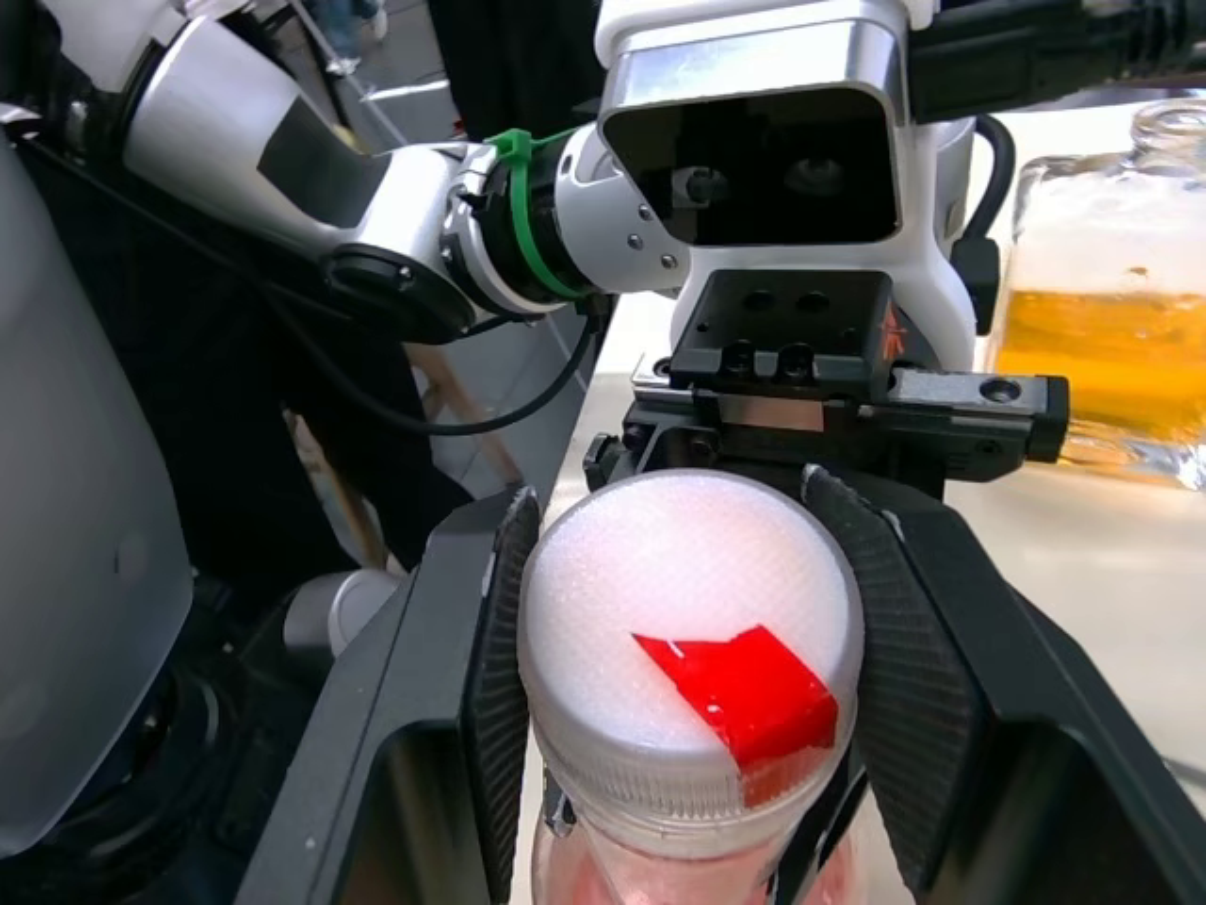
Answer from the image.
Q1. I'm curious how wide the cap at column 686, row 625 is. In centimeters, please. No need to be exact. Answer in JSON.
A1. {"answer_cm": 3}

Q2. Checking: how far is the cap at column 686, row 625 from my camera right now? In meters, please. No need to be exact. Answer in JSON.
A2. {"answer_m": 0.08}

